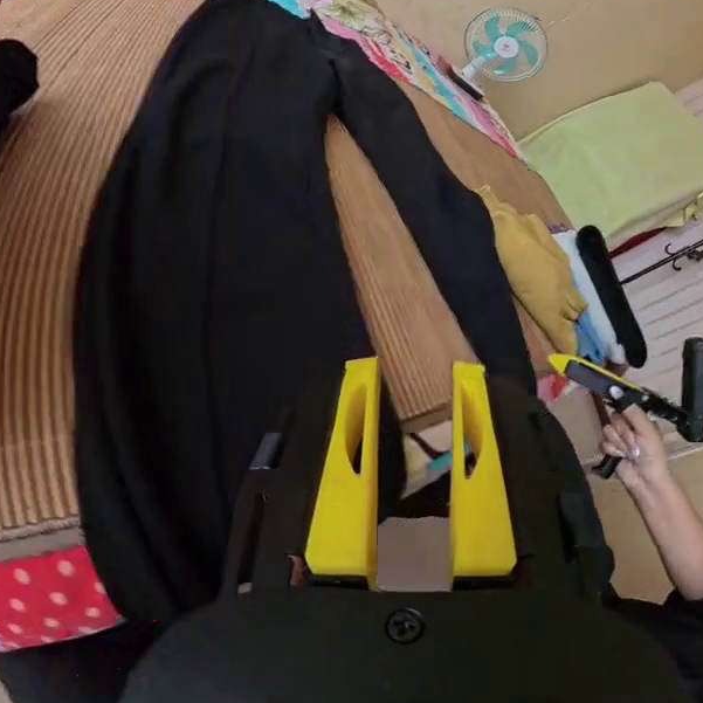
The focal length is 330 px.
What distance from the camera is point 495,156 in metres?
0.880

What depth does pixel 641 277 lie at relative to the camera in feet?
5.688

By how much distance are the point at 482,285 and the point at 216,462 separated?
38.9 cm

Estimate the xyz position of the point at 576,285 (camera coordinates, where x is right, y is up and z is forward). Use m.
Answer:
(0.483, 0.152, 0.603)

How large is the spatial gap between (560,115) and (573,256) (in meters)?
1.962

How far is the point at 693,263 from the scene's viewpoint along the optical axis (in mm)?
1407

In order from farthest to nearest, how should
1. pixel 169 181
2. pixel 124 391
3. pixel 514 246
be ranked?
pixel 514 246, pixel 169 181, pixel 124 391

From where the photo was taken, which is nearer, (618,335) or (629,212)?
(618,335)

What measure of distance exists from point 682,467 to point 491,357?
1650mm

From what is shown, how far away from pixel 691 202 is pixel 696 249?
1.075 feet

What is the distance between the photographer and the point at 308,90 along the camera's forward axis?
38.3 centimetres

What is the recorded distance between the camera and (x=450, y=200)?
47.5cm

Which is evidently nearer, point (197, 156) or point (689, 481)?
point (197, 156)

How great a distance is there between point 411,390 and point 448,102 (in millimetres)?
1072

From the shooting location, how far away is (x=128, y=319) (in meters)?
0.184

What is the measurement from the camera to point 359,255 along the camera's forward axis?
0.340 metres

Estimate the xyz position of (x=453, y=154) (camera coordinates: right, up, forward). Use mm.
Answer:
(210, 450, 652)

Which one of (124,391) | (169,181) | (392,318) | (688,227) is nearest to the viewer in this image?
(124,391)

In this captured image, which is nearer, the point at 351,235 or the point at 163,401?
the point at 163,401

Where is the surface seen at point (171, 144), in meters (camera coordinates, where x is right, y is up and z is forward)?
(-0.169, 0.182, 0.245)

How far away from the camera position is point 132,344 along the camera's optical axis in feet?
0.592

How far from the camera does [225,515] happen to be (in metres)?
0.170

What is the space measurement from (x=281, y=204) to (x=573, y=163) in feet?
7.660
